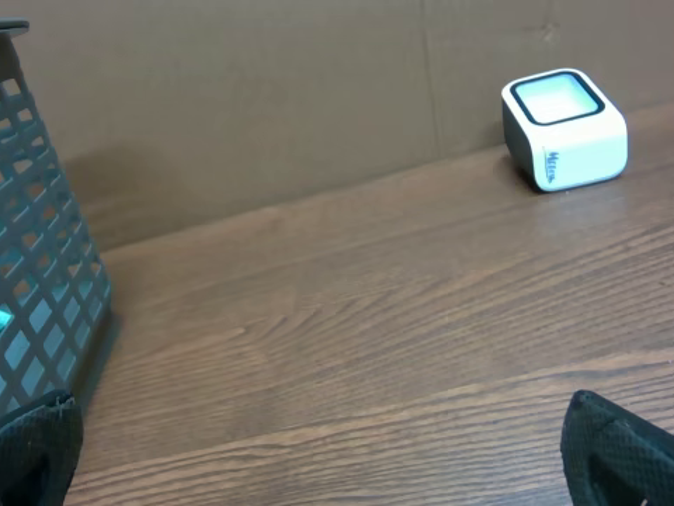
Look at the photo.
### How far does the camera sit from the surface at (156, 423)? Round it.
Close to 33 cm.

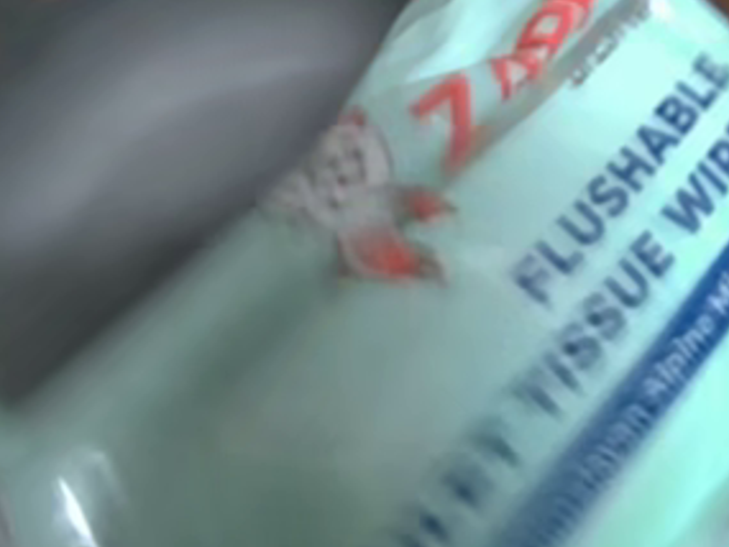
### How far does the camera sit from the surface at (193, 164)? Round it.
Close to 12 cm.

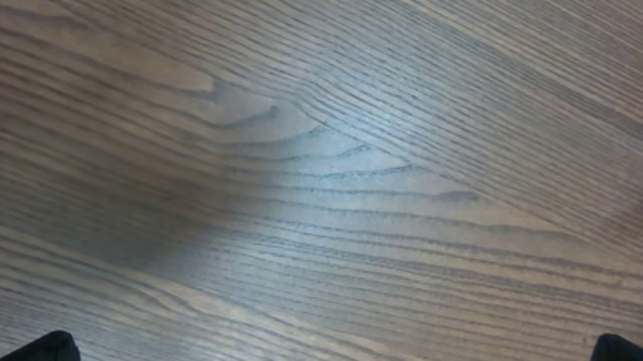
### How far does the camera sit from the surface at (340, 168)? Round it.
Close to 31 cm.

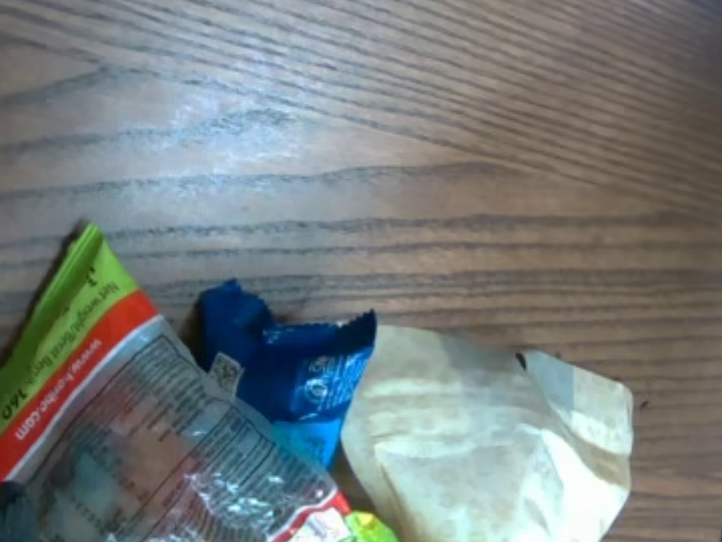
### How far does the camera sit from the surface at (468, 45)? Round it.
Close to 23 cm.

